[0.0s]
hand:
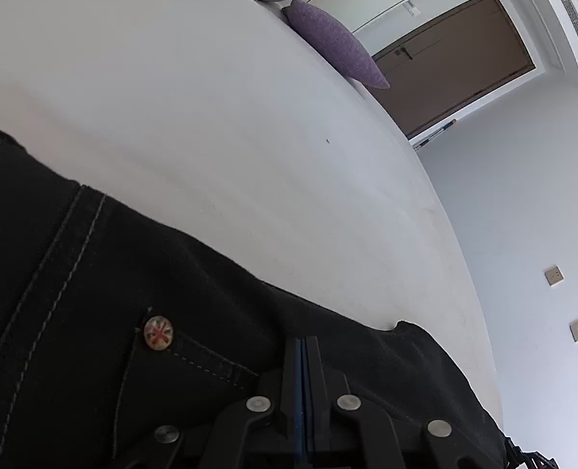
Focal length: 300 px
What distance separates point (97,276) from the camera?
Approximately 7.9 cm
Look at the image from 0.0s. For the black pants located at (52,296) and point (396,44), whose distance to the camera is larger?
Point (396,44)
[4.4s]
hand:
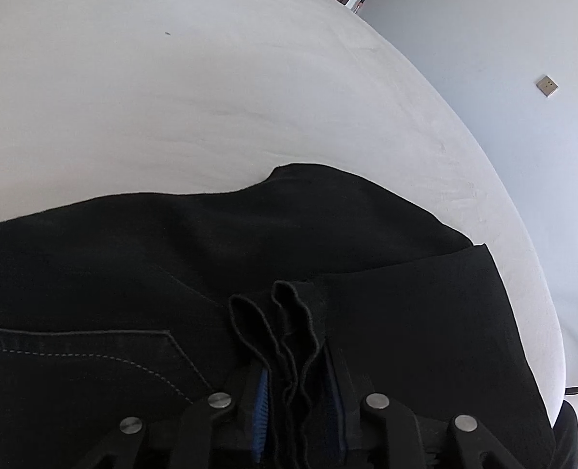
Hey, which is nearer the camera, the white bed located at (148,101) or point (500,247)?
The white bed located at (148,101)
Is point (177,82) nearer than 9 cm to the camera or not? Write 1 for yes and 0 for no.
0
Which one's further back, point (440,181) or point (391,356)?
Point (440,181)
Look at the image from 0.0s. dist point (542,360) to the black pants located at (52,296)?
Approximately 174.3 cm
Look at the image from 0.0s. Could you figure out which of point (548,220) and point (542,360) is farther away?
Point (548,220)
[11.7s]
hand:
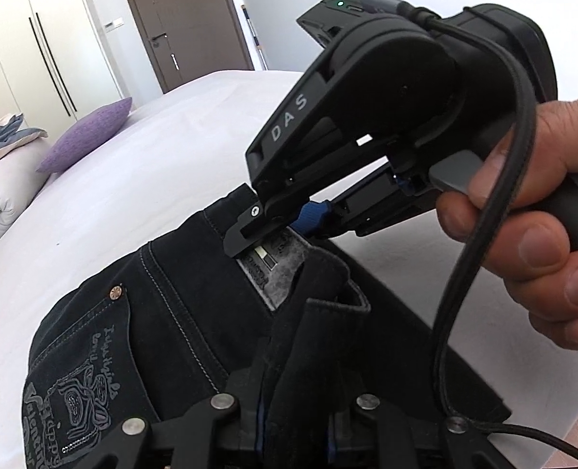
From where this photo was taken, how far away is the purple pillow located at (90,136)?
Approximately 90.5 cm
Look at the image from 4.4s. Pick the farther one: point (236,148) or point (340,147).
Point (340,147)
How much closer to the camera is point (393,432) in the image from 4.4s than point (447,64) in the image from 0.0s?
241.5 cm
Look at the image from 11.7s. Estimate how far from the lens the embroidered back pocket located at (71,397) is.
Approximately 16.5 cm
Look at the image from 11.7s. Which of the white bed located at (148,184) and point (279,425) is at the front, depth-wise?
Point (279,425)
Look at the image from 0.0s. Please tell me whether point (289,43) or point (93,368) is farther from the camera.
Point (289,43)
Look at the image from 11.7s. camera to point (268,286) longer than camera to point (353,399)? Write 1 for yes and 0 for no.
1
